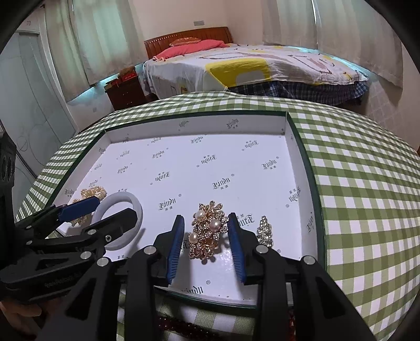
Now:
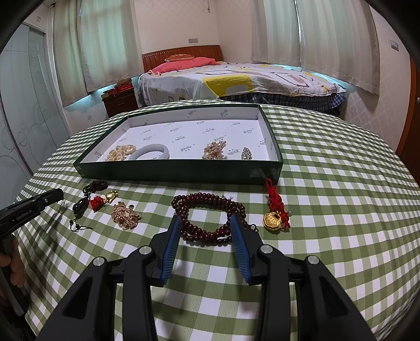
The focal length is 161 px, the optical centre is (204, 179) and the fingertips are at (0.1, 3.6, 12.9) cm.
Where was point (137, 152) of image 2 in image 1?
[103, 204]
